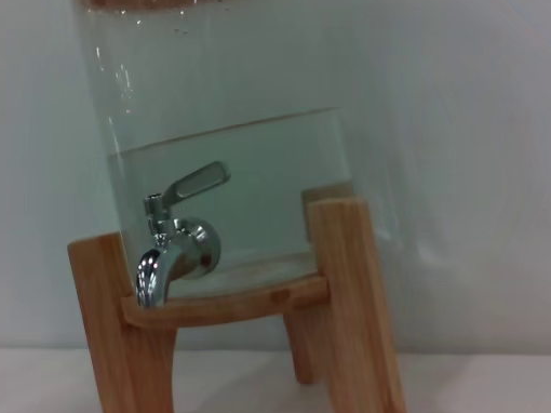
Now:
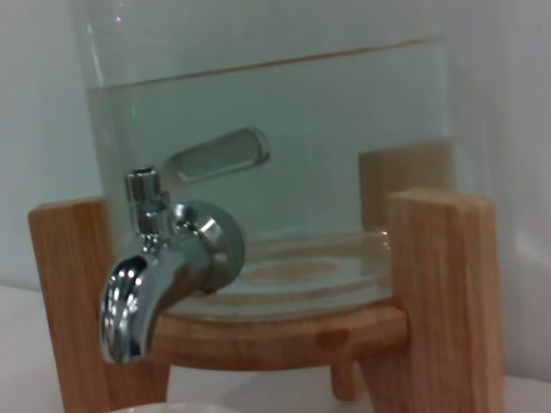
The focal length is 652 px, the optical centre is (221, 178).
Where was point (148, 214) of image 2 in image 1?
[159, 222]
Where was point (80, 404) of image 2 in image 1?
[110, 384]
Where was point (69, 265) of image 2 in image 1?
[98, 280]
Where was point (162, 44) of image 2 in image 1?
[158, 121]
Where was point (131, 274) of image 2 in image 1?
[150, 261]
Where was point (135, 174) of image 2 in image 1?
[150, 197]
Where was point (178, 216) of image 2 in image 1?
[177, 226]
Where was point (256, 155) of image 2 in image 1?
[222, 175]
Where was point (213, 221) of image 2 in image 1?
[200, 227]
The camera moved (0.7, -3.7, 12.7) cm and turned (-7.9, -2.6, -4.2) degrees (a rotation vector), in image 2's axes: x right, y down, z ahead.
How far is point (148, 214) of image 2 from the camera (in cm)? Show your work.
Match in image 1: (159, 222)
Lens distortion: small
Without the rotation = (159, 222) rotated by (7.9, 2.6, 4.2) degrees = (189, 128)
Shift in y = 128 - 214 = -86 px
Pixels from centre = 128 - 178 = -50 px
Depth = (focal length * move down - pixels from centre * move ahead) / shift = (652 * (-3.7) - (-50) * 12.7) / (-86) = (-2412.4 - (-635)) / (-86) = -1777.4 / (-86) = 20.7 cm
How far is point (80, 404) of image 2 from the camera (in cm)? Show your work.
Match in image 1: (110, 384)
Lens distortion: small
Without the rotation = (110, 384) rotated by (7.9, 2.6, 4.2) degrees = (132, 281)
Shift in y = 281 - 404 = -123 px
Pixels from centre = 281 - 178 = 103 px
Depth = (focal length * move down - pixels from centre * move ahead) / shift = (652 * (-3.7) - 103 * 12.7) / (-123) = (-2412.4 - 1308.1) / (-123) = -3720.5 / (-123) = 30.2 cm
